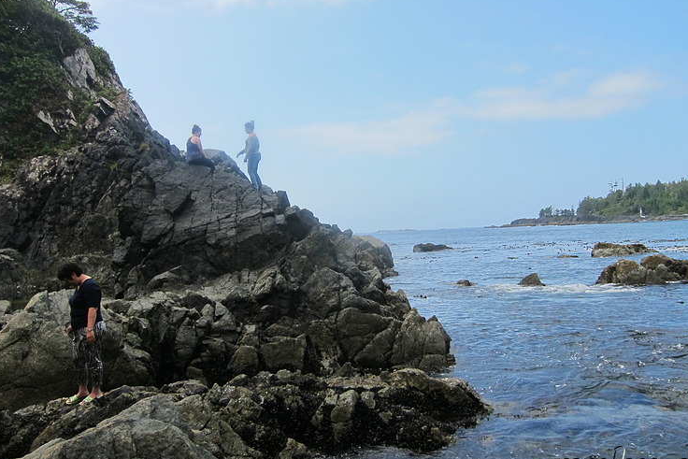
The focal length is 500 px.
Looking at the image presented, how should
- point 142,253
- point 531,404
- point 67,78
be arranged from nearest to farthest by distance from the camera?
point 531,404, point 142,253, point 67,78

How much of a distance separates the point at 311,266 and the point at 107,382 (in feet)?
26.5

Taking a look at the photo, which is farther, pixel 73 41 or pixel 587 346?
pixel 73 41

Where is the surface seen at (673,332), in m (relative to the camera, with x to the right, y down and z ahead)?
(12.68, 3.96, 18.99)

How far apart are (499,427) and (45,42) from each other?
2958 cm

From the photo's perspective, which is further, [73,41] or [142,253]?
[73,41]

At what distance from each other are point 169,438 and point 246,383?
4.80 metres

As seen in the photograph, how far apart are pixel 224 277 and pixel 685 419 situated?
14000 millimetres

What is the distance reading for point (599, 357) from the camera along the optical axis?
1617 centimetres

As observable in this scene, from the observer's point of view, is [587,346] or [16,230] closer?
[587,346]

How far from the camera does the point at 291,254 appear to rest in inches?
720

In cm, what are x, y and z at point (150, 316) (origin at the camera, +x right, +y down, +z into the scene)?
(-523, 236, 1366)

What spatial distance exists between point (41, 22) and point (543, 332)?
1190 inches

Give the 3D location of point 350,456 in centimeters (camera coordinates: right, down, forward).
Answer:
(12, 426, 934)

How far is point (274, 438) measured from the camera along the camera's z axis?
375 inches

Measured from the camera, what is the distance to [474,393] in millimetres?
11830

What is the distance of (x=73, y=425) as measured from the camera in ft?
28.2

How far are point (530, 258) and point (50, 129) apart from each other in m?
53.6

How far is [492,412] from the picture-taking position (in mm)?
11545

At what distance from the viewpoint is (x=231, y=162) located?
71.8 feet

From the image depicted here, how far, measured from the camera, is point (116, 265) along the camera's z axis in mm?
19244

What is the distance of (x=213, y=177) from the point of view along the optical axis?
20619 mm

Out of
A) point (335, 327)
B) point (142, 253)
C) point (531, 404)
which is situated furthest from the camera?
point (142, 253)
